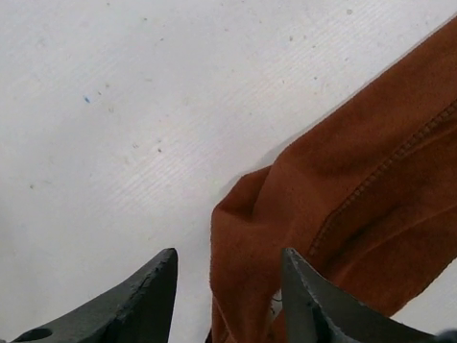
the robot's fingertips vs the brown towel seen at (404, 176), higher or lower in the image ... Lower.
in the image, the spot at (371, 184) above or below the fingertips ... Above.
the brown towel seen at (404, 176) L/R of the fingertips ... Right.
